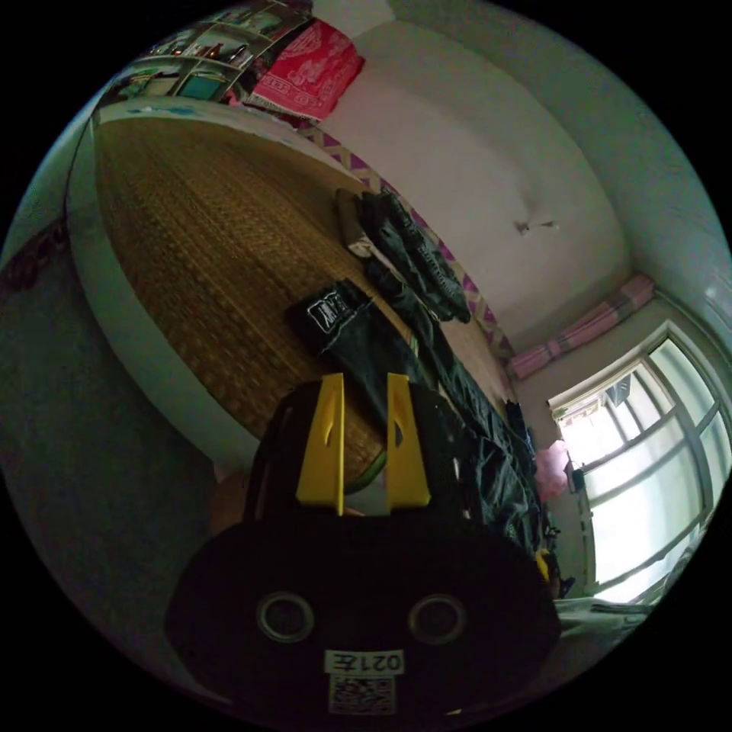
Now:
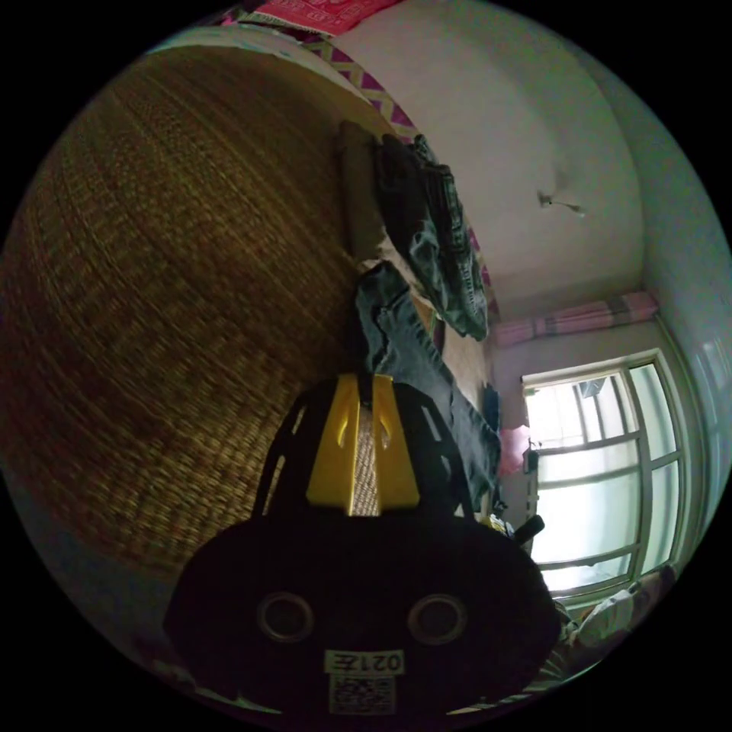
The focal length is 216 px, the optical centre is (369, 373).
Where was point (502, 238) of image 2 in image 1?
[496, 275]
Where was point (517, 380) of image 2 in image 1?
[544, 405]
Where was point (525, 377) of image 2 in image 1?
[551, 400]
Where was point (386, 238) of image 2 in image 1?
[365, 237]
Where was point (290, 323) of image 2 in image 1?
[311, 256]
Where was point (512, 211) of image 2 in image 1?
[497, 248]
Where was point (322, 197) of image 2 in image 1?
[327, 224]
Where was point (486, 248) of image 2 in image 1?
[484, 289]
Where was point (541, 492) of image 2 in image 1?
[594, 508]
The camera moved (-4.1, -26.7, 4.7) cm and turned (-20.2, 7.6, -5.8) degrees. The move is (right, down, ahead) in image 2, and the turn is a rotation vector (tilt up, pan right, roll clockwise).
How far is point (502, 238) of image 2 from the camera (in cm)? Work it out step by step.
Match in image 1: (496, 275)
Lens distortion: too large to triangulate
Estimated depth ≈ 172.2 cm
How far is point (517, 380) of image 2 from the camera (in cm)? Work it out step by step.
Match in image 1: (544, 405)
Lens distortion: too large to triangulate
Estimated depth ≈ 210.2 cm
